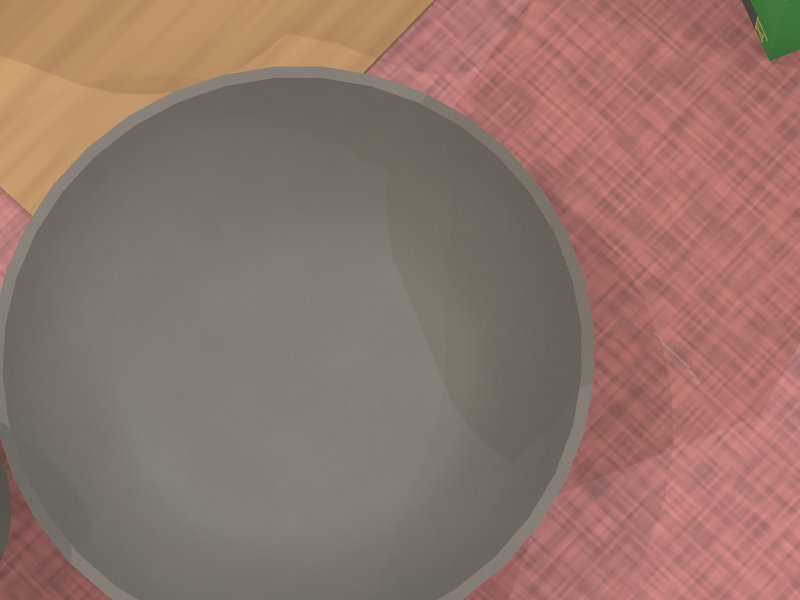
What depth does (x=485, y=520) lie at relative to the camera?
655 mm

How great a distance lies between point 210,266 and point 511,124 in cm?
8.6

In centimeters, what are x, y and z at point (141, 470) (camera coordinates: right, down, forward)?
(-6.4, 4.2, 67.3)

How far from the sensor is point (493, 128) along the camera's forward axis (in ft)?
2.303

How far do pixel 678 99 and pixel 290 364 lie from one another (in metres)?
0.123

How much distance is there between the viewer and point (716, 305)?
687mm

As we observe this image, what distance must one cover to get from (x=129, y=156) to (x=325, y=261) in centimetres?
5.7

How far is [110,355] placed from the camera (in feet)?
2.230

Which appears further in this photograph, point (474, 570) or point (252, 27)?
point (252, 27)

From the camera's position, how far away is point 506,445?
66.4 centimetres

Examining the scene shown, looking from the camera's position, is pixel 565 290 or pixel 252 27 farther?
pixel 252 27

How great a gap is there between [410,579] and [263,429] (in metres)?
0.057

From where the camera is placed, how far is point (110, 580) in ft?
2.099

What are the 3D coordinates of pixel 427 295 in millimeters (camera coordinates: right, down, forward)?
(7, -1, 685)

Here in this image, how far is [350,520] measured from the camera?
0.671m

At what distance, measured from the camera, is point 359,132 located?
68.0cm
